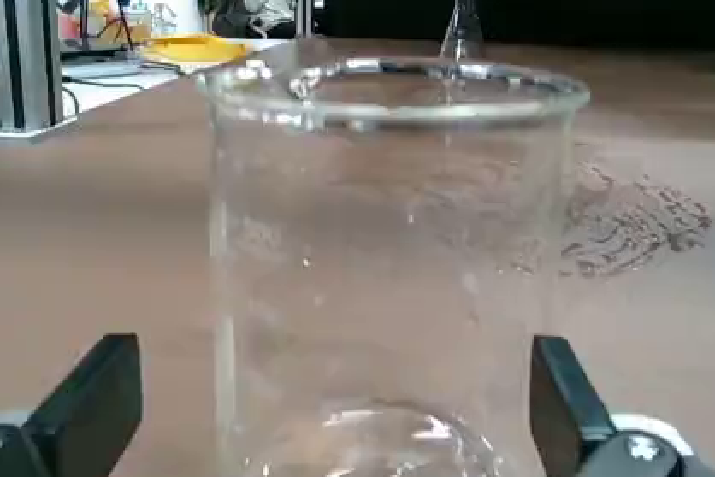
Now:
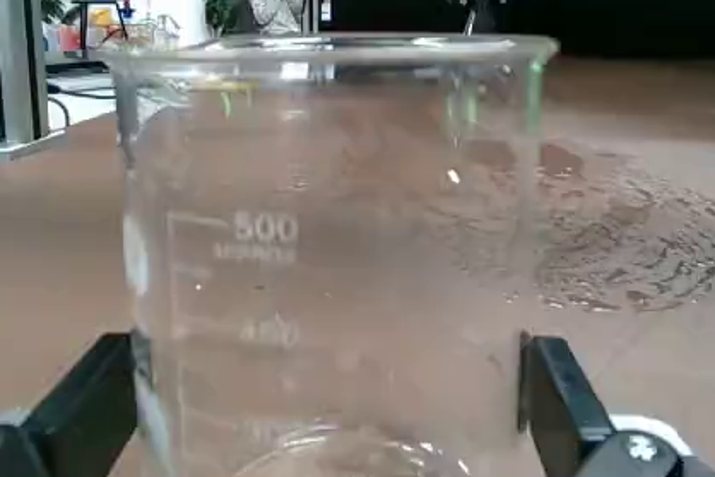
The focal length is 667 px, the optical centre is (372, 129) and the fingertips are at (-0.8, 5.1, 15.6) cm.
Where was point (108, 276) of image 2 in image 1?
[134, 256]
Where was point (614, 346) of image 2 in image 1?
[564, 307]
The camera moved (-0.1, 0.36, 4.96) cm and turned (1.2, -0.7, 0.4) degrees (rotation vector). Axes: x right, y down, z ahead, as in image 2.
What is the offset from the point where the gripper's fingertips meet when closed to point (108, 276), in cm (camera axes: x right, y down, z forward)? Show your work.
In image 1: (134, 256)
Lens distortion: small
Without the rotation = (134, 256) rotated by (-1.2, 0.7, -0.4) degrees = (143, 272)
Shift in x = 143 - 108 = 35 px
Pixels from centre = 143 - 372 = -229 px
Depth = (focal length * move right - pixels from centre * move ahead) / shift = (667 * (-0.1) - (-229) * 4.96) / 35 = (-66.7 - (-1135.84)) / 35 = 1069.14 / 35 = 30.5 cm
Right of the camera = (x - centre x) * depth / focal length = (108 - 372) * 30.5 / 667 = -12.1 cm
Down from the camera = (y - centre y) * depth / focal length = (276 - 129) * 30.5 / 667 = 6.7 cm
Offset = (right, down, depth) - fingertips = (-12.1, 6.7, 30.5) - (-0.8, 5.1, 15.6) = (-11.3, 1.6, 14.9) cm
Would closing now pinch that exact spot? no
